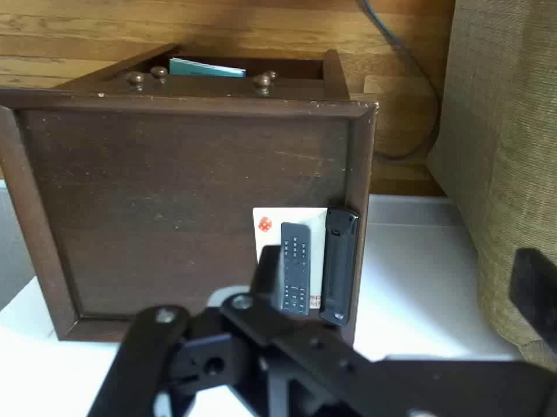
In camera coordinates, the long black bar at [340, 263] has a depth of 0.62 m.
From the viewpoint, the point at [446, 296] is farther than the dark remote at [295, 269] by approximately 0.22 m.
Of the two, the point at [390, 189] and the point at [10, 373], the one nearest the camera is the point at [10, 373].
Depth-wise, of the point at [524, 86] and the point at [72, 52], the nearer is the point at [524, 86].
distance from the dark remote at [295, 269] to the point at [524, 86] is roughly 0.42 m
